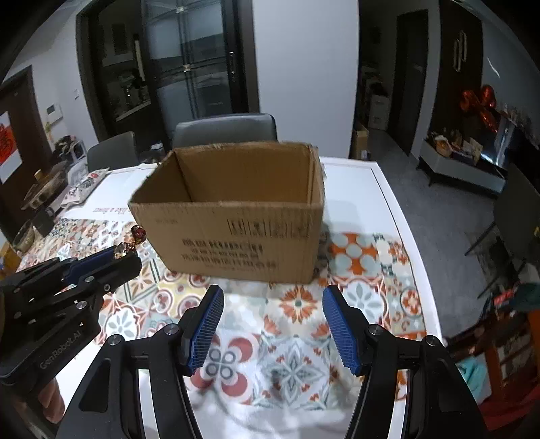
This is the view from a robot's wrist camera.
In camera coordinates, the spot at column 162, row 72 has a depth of 39.7 inches.
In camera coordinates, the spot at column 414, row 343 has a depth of 2.7 inches.
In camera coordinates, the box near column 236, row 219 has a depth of 8.1 inches.
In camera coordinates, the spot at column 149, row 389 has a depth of 7.3 inches.
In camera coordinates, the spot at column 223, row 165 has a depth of 12.6 inches.
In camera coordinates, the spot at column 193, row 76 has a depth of 41.4 inches.
